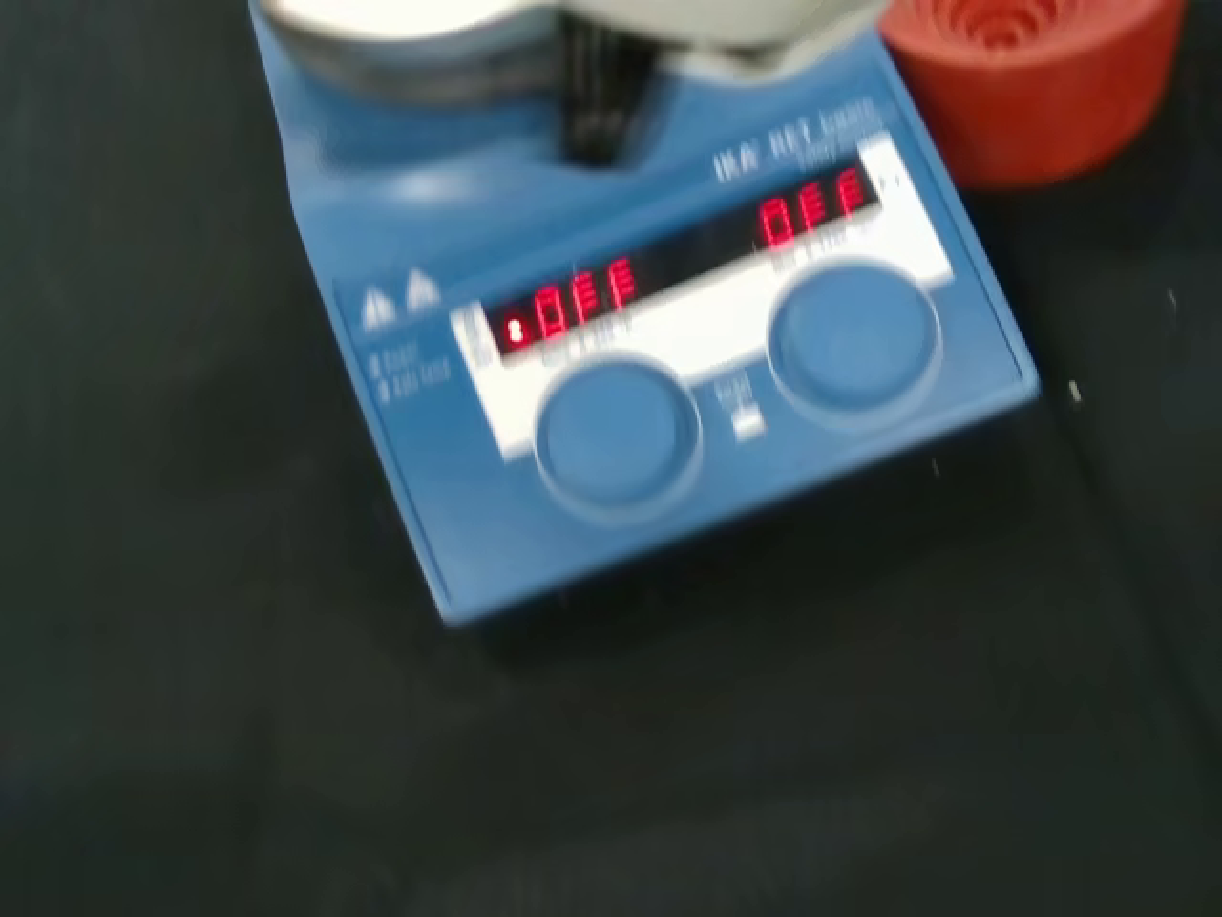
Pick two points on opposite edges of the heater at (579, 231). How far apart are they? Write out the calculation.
Actual span ≈ 15.6 cm
Edge pixels: (332, 325), (911, 106)
Apparent span = sqrt((911 - 332)^2 + (325 - 106)^2) = 619 px
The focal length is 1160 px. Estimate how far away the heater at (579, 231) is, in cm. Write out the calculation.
Depth = focal length * actual span / apparent span = 1160 * 15.6 / 619 = 29.2 cm
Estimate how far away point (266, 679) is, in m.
0.319
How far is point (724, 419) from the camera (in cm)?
27.8
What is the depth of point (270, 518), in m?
0.340
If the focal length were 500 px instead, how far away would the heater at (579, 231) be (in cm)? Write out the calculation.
Depth = focal length * actual span / apparent span = 500 * 15.6 / 619 = 12.6 cm
